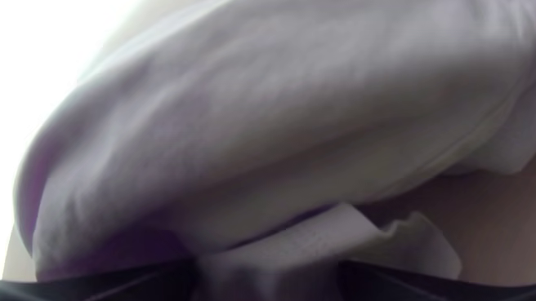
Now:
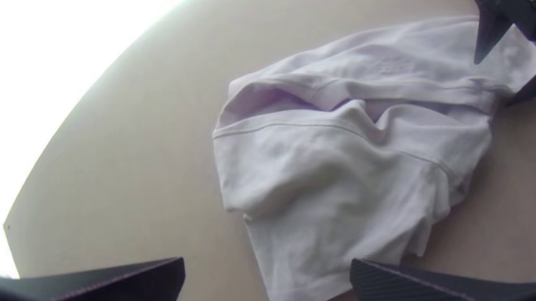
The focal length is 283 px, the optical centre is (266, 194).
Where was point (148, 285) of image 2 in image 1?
on the gripper
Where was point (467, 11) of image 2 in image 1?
out of view
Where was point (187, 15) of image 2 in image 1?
[116, 43]
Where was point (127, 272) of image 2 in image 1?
on the gripper
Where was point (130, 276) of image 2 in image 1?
on the gripper
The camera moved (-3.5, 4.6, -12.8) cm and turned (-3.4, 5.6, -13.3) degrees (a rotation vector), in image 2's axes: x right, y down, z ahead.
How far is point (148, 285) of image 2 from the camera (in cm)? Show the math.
In image 1: it moves with the camera, so can't triangulate
Estimated depth: about 7.9 cm
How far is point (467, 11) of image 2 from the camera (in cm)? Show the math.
In image 1: out of view, so can't triangulate
Estimated depth: about 29.0 cm
